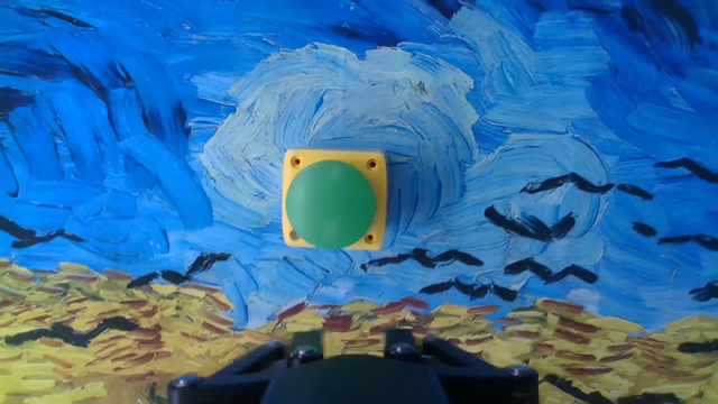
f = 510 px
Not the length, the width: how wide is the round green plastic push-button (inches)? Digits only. 2.3
